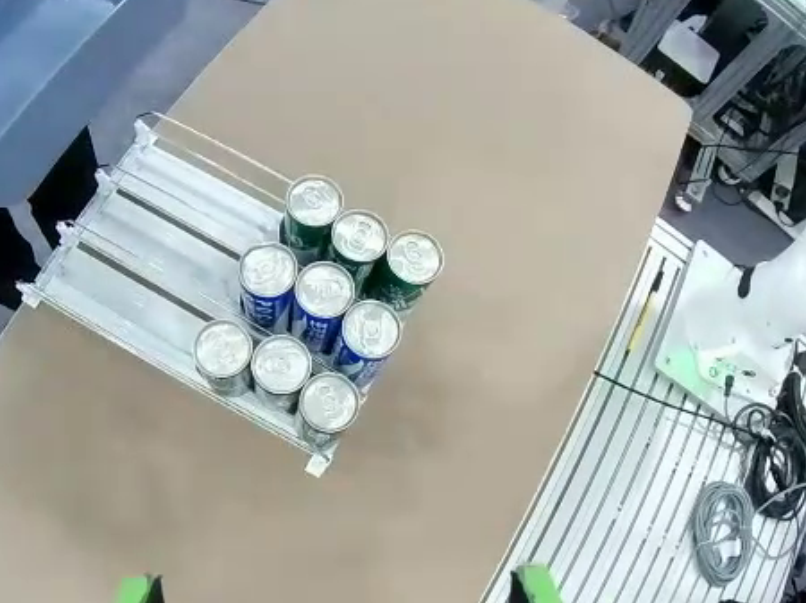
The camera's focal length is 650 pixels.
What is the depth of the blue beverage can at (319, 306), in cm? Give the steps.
Physical size ≈ 4.4 cm
Opposite edges: (293, 296), (341, 316)
Size in pixels = √((341 − 293)² + (316 − 296)²) = 52 px
Depth = focal length × physical size / size in pixels = 650 × 4.4 / 52 = 55.0 cm
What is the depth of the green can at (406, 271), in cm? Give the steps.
Physical size ≈ 4.6 cm
Opposite edges: (383, 256), (427, 285)
Size in pixels = √((427 − 383)² + (285 − 256)²) = 53 px
Depth = focal length × physical size / size in pixels = 650 × 4.6 / 53 = 56.4 cm
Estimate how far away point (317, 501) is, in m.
0.66
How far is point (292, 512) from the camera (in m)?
0.65
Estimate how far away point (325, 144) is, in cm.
73.0
